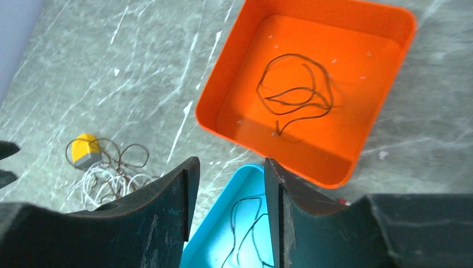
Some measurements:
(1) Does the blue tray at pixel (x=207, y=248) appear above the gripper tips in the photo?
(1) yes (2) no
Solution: 2
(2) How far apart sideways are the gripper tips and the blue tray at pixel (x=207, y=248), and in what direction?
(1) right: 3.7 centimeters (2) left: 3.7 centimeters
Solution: 2
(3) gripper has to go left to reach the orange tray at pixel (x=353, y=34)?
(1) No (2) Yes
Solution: 1
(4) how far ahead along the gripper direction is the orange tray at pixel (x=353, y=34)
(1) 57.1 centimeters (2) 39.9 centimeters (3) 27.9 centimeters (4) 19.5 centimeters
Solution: 4
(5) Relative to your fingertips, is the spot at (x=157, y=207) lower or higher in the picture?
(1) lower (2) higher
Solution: 1
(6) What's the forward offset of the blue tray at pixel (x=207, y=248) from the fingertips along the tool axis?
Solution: 0.5 centimeters
